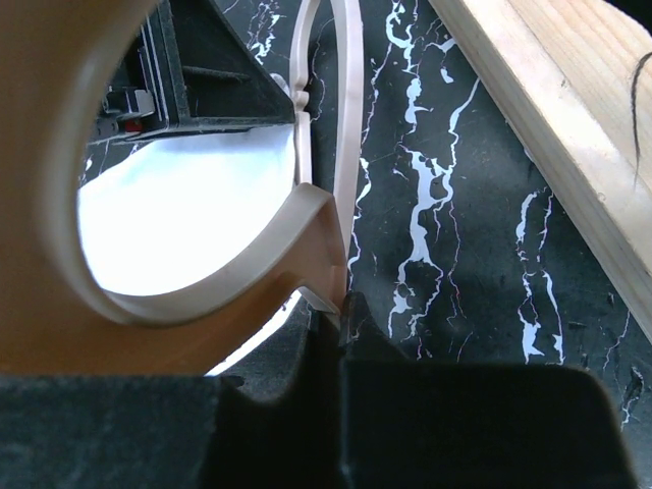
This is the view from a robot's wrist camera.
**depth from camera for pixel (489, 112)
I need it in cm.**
Roughly 23.4cm

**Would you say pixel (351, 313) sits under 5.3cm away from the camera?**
Nope

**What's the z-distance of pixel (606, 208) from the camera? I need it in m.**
Roughly 0.155m

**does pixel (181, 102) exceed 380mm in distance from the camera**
Nope

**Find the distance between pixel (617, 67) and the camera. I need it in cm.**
Roughly 20.7cm

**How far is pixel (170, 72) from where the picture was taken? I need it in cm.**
Roughly 18.6cm

